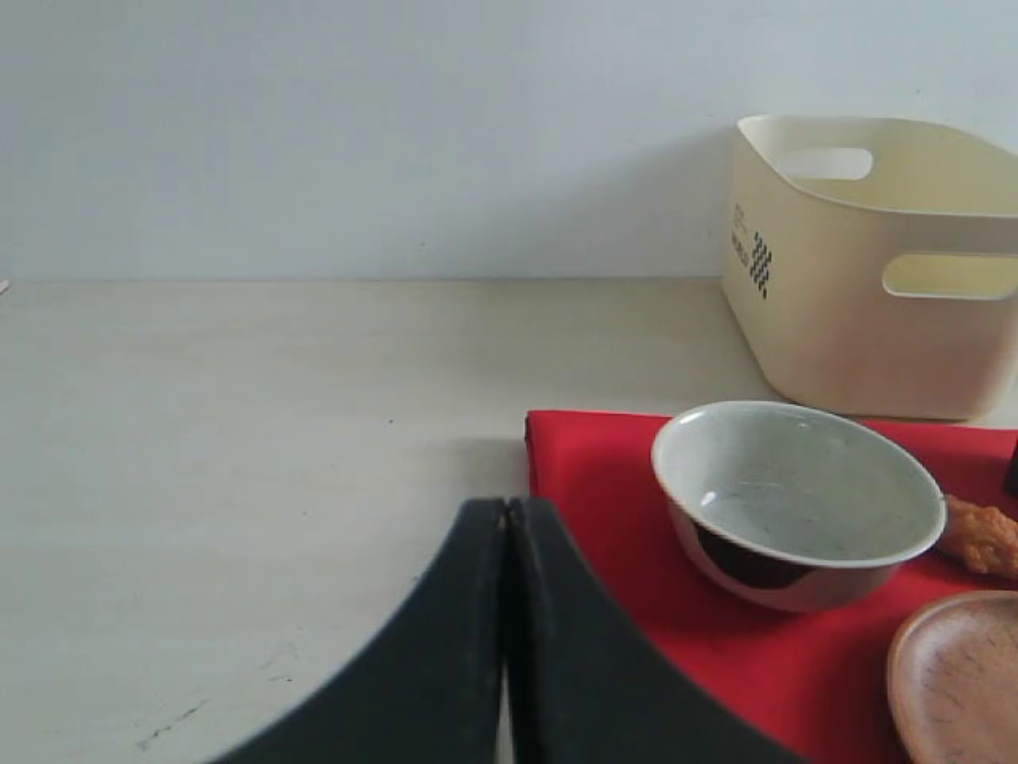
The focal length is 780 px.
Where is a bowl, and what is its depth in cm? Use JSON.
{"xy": [794, 498], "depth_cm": 39.2}
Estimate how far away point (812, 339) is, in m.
0.488
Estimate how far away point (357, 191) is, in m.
0.628
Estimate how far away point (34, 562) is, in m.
0.381
